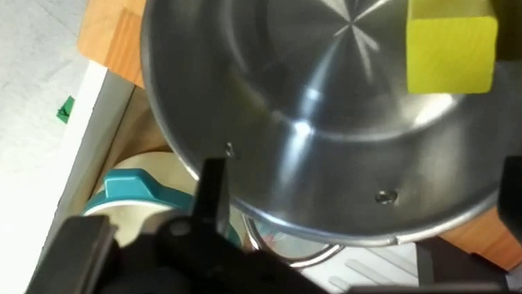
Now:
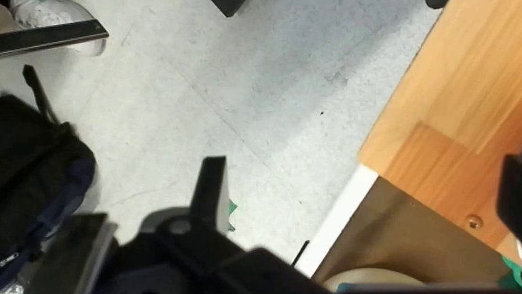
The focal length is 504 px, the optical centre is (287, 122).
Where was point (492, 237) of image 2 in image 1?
hidden
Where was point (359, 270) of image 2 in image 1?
[140, 155]
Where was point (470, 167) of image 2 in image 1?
hidden
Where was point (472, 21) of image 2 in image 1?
out of view
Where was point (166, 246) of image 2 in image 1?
on the gripper
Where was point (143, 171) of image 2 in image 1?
out of view
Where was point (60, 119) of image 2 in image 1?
out of view
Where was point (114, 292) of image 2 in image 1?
on the gripper
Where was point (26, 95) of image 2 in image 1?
out of view
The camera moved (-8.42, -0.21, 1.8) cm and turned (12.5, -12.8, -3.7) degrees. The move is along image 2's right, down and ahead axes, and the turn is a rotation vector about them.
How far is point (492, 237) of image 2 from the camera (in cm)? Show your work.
Match in image 1: hidden, so can't triangulate
Depth ≈ 25.1 cm
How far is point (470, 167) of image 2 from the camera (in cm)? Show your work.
Match in image 1: hidden, so can't triangulate
Depth ≈ 24.3 cm
